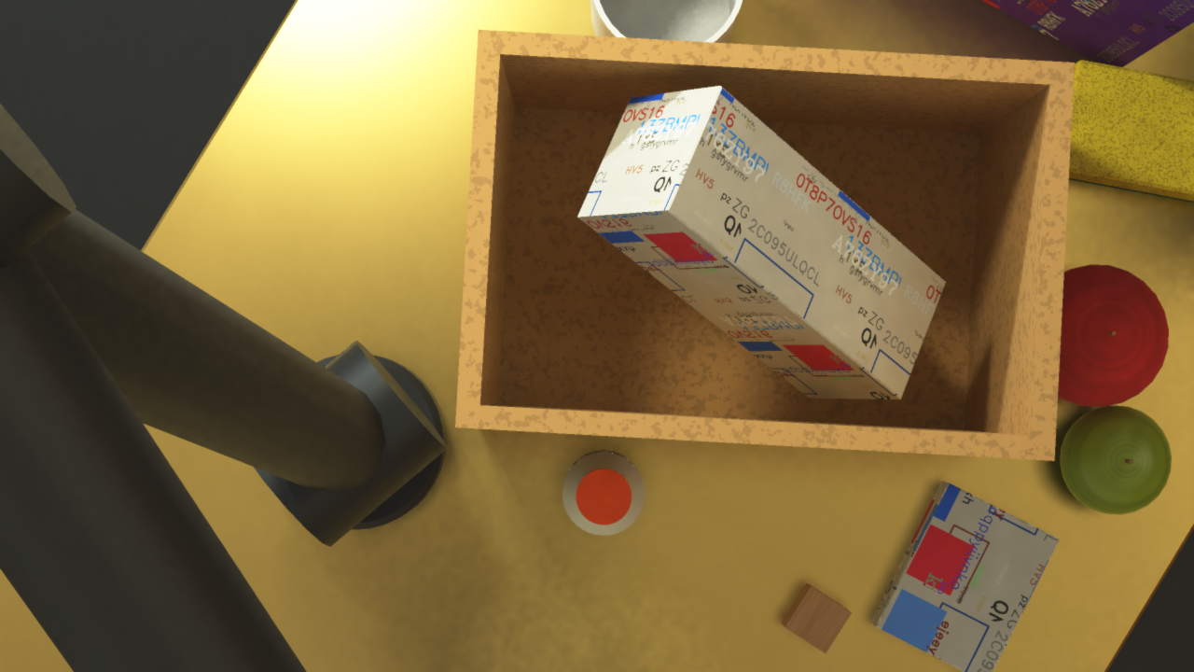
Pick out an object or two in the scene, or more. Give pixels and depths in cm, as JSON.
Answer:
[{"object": "block", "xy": [816, 618], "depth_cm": 137.5}]

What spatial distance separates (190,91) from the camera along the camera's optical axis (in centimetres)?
217.5

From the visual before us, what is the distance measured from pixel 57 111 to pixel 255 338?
123.9cm

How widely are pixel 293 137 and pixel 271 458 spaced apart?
348 mm

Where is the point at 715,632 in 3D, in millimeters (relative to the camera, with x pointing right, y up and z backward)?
(70, -175, -1403)

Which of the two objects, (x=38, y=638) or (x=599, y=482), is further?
(x=38, y=638)

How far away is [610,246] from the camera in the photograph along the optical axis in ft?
4.613

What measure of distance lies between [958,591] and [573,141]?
347mm

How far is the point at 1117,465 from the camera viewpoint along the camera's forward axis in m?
1.348

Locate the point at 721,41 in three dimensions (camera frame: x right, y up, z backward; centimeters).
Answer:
(7.0, 16.6, -134.1)

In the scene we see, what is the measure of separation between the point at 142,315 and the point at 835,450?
647 millimetres

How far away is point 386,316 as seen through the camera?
4.619ft

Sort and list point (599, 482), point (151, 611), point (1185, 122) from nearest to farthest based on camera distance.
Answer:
point (151, 611), point (599, 482), point (1185, 122)

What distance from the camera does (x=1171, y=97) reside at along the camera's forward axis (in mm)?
1373

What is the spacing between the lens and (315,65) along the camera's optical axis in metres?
1.412

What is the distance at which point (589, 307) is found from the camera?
4.610 feet

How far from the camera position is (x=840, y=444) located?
1.186m

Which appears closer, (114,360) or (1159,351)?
(114,360)
